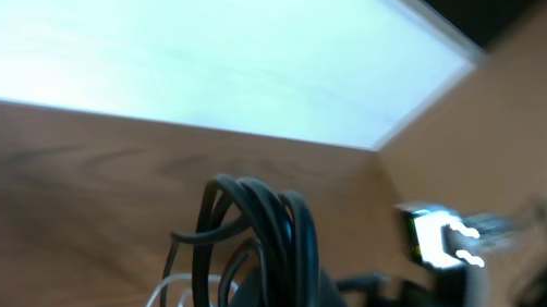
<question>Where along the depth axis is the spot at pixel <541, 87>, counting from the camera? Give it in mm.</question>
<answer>742 mm.</answer>
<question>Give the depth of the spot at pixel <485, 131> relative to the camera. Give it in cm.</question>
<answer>82.2 cm.</answer>
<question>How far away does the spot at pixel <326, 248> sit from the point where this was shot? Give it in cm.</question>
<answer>66.6 cm.</answer>
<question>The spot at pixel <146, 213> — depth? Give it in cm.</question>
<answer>49.1 cm.</answer>
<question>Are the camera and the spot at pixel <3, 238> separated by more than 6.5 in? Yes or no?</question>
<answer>Yes.</answer>
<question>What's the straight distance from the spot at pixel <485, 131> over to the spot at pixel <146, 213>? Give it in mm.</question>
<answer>769 mm.</answer>
